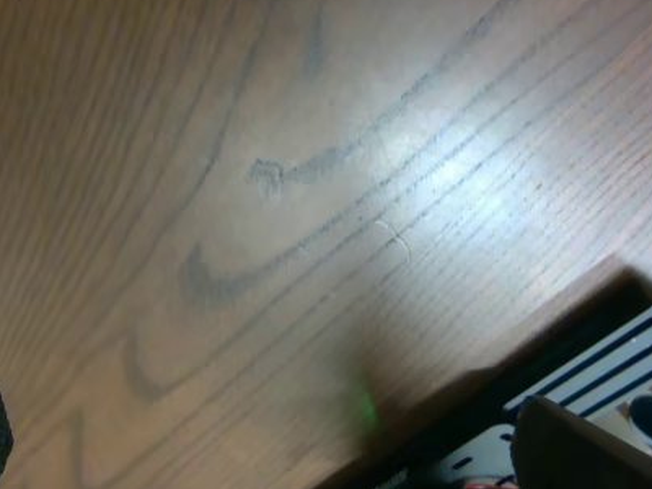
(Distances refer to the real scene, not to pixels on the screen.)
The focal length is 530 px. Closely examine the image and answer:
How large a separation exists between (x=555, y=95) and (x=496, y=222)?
6.4 centimetres

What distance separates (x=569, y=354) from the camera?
0.309 m

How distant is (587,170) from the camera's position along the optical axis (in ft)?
0.842

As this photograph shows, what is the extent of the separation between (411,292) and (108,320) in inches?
6.53

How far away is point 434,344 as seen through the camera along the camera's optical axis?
0.320m

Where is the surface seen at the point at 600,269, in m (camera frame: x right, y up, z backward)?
(0.142, -0.013, -0.297)

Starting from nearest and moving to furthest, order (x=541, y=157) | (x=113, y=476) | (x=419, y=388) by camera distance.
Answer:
(x=541, y=157)
(x=419, y=388)
(x=113, y=476)

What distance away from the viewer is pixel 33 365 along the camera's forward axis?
0.294 m

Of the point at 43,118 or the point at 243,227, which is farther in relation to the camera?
the point at 243,227

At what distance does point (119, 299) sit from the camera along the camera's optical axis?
27.0cm

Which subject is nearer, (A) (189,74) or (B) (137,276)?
(A) (189,74)

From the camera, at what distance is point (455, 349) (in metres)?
0.324

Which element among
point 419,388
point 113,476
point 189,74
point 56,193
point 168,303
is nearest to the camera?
point 189,74

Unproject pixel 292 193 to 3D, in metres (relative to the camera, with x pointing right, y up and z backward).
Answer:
(-0.016, 0.024, -0.243)

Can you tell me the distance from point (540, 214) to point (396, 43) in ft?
0.377

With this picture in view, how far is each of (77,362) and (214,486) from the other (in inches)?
6.45

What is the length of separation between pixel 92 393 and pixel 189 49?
0.227m

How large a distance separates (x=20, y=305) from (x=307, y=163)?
172mm

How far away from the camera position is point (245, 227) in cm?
25.2

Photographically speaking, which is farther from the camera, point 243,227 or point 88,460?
point 88,460

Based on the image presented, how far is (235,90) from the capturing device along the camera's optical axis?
0.690 feet

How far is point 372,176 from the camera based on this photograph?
0.244 meters

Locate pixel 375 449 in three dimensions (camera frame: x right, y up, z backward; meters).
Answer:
(0.034, -0.144, -0.382)
